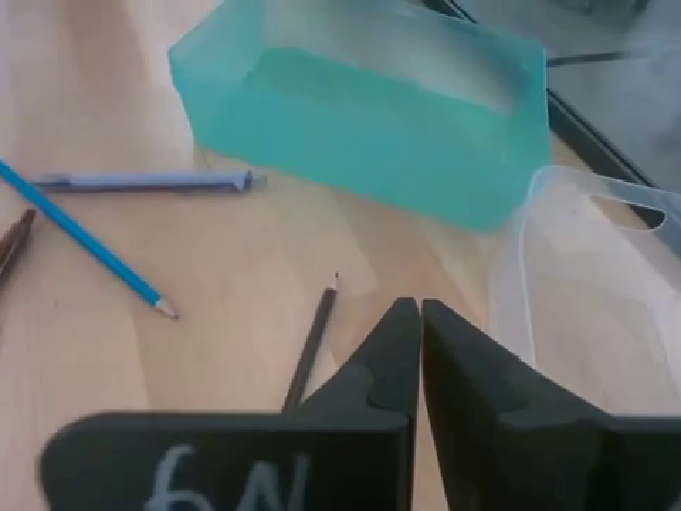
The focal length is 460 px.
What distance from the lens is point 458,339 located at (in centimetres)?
8.3

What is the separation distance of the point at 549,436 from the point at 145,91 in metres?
0.409

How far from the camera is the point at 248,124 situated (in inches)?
12.41

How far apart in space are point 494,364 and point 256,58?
410 millimetres

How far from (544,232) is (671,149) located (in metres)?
1.867

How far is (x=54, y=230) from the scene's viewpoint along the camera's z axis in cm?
28.6

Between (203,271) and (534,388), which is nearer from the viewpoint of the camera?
(534,388)

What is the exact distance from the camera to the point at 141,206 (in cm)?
30.7

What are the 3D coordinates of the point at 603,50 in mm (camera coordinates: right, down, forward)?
(1327, -1034, 2217)

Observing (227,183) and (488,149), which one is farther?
(488,149)

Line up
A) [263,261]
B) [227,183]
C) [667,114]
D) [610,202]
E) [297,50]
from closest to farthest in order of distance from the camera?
[263,261] → [227,183] → [610,202] → [297,50] → [667,114]

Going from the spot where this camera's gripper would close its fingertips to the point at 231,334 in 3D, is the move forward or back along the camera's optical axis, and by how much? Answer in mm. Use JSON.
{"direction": "forward", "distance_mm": 151}

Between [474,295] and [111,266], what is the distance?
22.0 cm

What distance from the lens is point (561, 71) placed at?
2021mm

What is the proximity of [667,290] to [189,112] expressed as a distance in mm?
366

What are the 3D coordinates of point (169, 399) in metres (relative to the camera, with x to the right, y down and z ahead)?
(-0.083, 0.070, 0.232)

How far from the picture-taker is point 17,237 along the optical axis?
0.277m

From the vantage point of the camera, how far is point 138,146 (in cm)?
34.1

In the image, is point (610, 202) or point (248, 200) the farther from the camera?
point (610, 202)

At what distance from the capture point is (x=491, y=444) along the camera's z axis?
0.062 m

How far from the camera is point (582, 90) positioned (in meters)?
1.946

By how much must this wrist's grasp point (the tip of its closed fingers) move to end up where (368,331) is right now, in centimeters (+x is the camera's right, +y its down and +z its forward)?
(-0.2, 2.6, 16.3)

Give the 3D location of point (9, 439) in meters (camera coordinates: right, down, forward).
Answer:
(-0.145, 0.081, 0.212)

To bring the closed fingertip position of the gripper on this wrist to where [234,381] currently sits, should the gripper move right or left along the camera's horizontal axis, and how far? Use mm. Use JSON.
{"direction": "left", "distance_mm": 72}

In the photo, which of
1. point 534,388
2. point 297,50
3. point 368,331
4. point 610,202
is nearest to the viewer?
point 534,388

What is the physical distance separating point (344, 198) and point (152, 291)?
0.472 feet

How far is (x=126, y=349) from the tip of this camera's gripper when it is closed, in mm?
190
